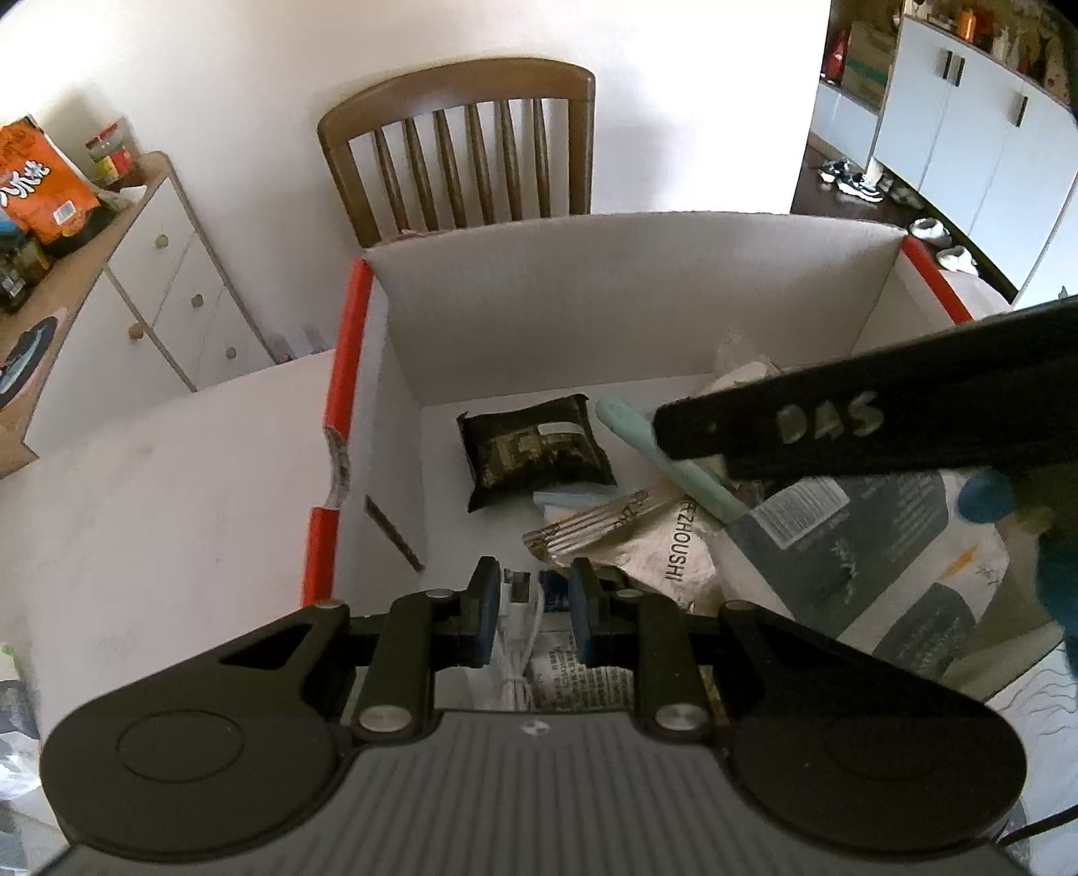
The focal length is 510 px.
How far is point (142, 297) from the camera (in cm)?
53.5
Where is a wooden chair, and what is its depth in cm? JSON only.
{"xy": [471, 85], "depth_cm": 66.3}
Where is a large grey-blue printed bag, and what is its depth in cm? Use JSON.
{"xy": [876, 553], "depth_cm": 12.8}
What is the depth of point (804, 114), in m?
0.811
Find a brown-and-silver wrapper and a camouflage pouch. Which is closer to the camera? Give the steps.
Brown-and-silver wrapper: pixel (647, 533), depth ≈ 18.6 cm
Camouflage pouch: pixel (533, 452), depth ≈ 22.8 cm
Comparison: 18.6 < 22.8
Answer: brown-and-silver wrapper
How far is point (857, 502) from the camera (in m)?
0.134
